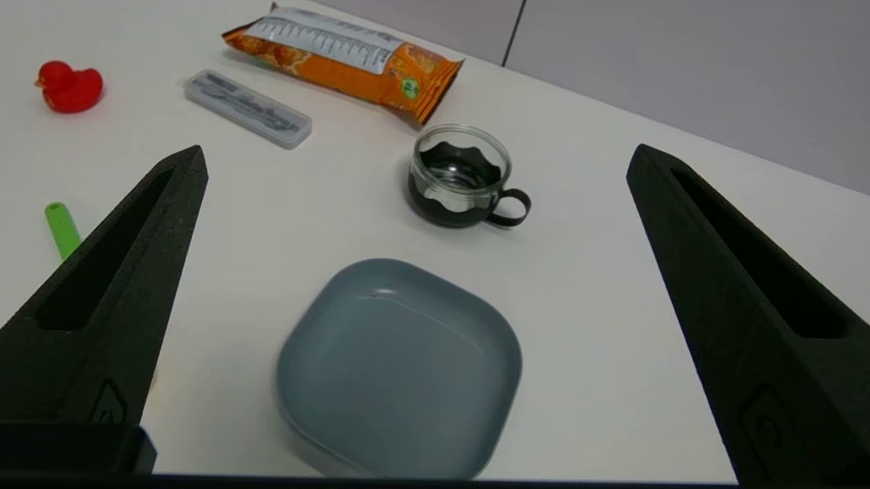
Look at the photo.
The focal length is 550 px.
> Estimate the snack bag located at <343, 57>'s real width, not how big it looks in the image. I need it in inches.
Approximately 2.7 inches
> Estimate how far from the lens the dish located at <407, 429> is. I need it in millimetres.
Approximately 317 millimetres
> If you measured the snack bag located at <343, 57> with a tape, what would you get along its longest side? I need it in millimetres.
Approximately 205 millimetres
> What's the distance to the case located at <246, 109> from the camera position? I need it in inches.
Approximately 19.3 inches
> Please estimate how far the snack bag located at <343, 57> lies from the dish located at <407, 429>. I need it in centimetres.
Approximately 32.8 centimetres
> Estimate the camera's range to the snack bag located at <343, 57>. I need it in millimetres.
Approximately 511 millimetres
